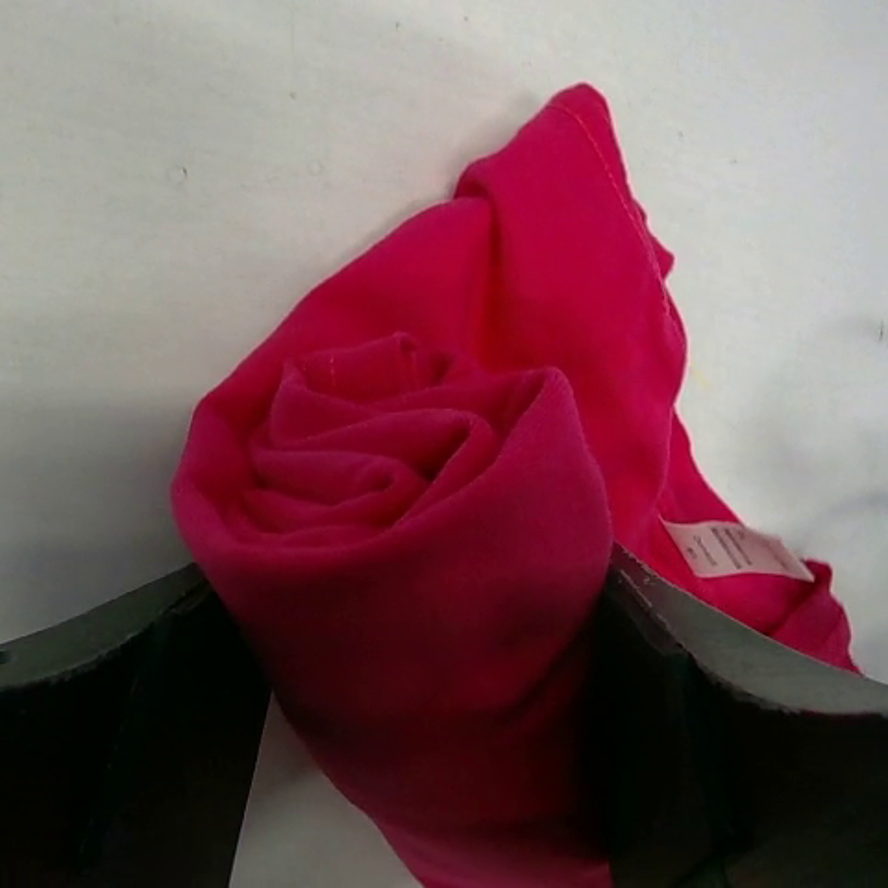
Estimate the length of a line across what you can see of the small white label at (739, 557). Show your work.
True size ≈ 1.7 cm
Opposite edges: (739, 575), (740, 525)
Apparent size = sqrt((740 - 739)^2 + (575 - 525)^2) = 50 px
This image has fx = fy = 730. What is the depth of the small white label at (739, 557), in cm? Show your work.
Depth = focal length * true size / apparent size = 730 * 1.7 / 50 = 24.8 cm
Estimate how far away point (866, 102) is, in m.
0.334
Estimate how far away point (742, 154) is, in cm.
26.7
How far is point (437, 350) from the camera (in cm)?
15.4
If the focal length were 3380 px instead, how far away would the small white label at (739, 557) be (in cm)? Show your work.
Depth = focal length * true size / apparent size = 3380 * 1.7 / 50 = 114.9 cm
